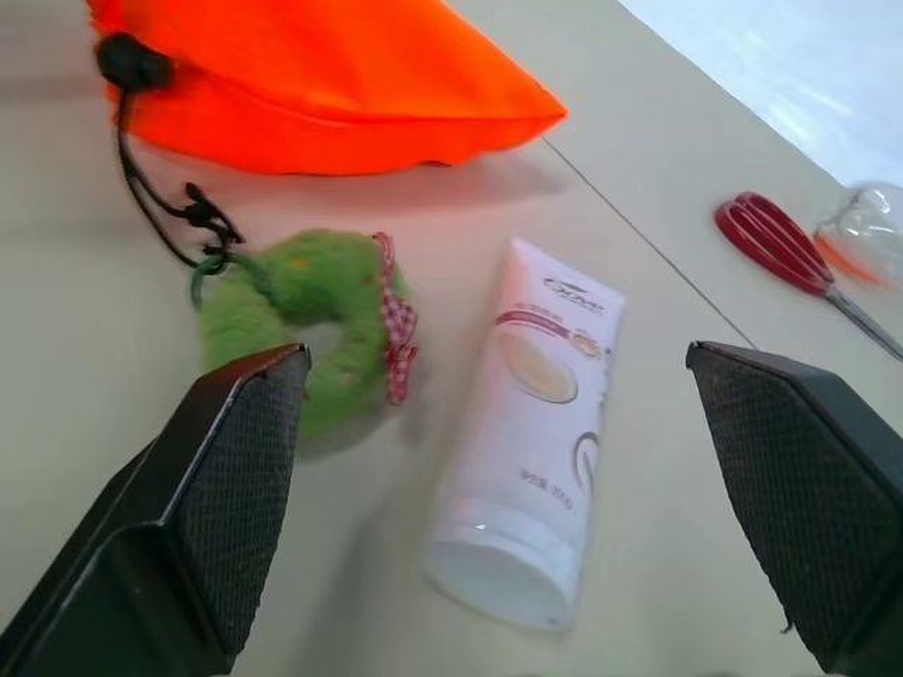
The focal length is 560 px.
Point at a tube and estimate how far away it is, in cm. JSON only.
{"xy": [531, 422], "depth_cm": 16.9}
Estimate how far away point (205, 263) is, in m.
0.166
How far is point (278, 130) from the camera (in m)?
0.198
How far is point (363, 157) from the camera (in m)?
0.228
